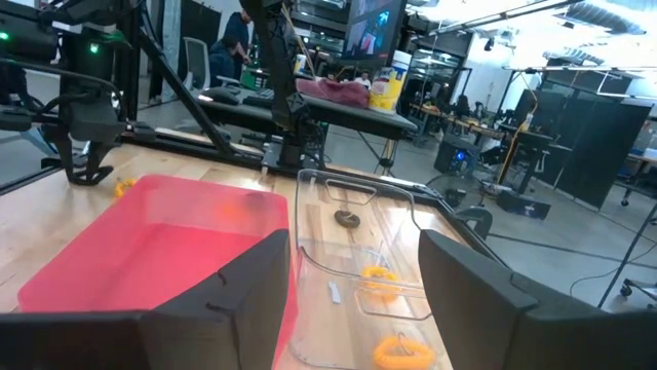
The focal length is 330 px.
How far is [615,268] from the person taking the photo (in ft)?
9.65

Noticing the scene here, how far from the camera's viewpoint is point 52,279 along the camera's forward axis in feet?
0.83

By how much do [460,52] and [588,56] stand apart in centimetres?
166.9

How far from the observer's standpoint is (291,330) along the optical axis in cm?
25.9

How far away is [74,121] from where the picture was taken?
412 millimetres

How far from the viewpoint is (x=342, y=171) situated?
2.797ft

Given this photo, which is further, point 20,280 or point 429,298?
point 20,280

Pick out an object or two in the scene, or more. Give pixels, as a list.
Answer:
- person [241,30]

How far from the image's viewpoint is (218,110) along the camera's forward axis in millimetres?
1067

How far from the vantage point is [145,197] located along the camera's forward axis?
0.42 m

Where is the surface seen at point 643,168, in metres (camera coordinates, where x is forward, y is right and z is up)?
(4.999, 4.818, 0.279)

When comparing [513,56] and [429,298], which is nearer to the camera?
[429,298]

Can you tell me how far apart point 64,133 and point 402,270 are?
1.669ft

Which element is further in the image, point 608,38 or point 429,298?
point 608,38

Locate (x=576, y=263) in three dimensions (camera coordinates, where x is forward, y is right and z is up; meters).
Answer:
(2.841, 2.163, -0.667)

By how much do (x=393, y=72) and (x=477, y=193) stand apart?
2.36m

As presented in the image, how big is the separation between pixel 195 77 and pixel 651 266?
4932 millimetres

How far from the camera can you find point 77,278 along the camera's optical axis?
0.28 m
